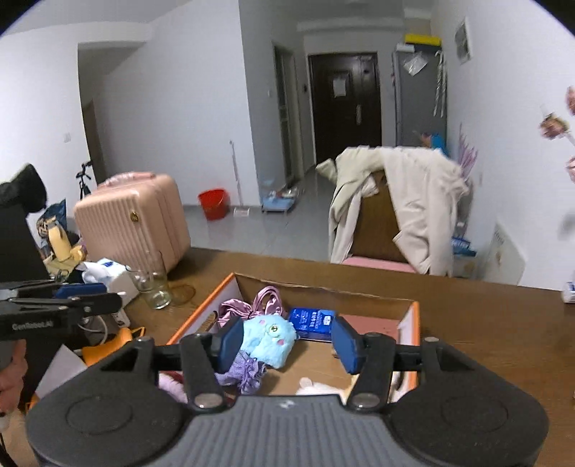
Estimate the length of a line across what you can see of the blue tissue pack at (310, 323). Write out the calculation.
Actual size ≈ 5.5 cm
Edge pixels: (309, 340), (312, 308)
Apparent size = √((312 - 309)² + (340 - 308)²) = 32 px
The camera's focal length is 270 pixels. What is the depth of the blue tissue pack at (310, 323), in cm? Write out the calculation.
Distance from the camera = focal length × actual size / apparent size = 270 × 5.5 / 32 = 46.4 cm
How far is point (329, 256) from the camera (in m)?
1.218
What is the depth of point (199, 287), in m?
0.582
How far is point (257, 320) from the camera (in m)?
0.409
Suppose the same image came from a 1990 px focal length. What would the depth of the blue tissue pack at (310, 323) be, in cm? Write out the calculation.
Distance from the camera = focal length × actual size / apparent size = 1990 × 5.5 / 32 = 342.0 cm
